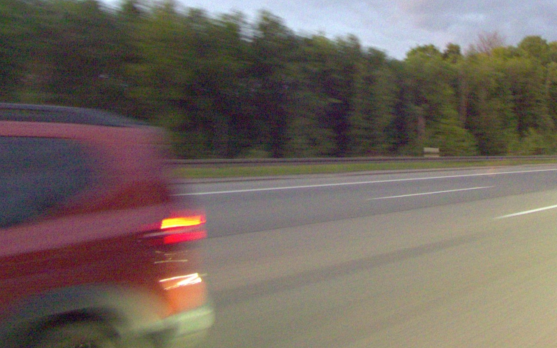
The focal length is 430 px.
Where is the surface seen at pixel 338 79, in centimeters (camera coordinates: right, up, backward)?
(697, 1043, -4809)

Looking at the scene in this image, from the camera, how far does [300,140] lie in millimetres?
42868

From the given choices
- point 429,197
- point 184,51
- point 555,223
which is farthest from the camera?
point 184,51

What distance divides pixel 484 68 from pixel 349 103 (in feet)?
80.4

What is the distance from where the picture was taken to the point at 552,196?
12.0 metres

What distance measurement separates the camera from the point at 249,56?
43938 millimetres

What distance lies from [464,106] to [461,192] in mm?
46188

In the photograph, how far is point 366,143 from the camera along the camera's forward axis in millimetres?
48892

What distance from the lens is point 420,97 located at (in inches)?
2363

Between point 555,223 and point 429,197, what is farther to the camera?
point 429,197

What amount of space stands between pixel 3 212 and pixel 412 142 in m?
55.1

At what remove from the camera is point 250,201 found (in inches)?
441

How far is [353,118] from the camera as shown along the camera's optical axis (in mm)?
48549

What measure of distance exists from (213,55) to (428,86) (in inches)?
1309

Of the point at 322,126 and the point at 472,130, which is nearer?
the point at 322,126

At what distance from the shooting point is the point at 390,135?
57.3m

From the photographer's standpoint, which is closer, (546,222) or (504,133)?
(546,222)

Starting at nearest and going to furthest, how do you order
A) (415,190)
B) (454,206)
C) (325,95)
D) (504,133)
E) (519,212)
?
(519,212) → (454,206) → (415,190) → (325,95) → (504,133)

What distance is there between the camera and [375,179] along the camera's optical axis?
59.7ft

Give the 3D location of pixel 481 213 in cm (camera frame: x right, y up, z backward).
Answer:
(444, -85, -900)

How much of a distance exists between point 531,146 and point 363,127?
1077 inches

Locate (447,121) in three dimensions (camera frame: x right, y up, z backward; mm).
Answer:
(22692, 6666, -54906)

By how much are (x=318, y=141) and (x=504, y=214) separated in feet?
121
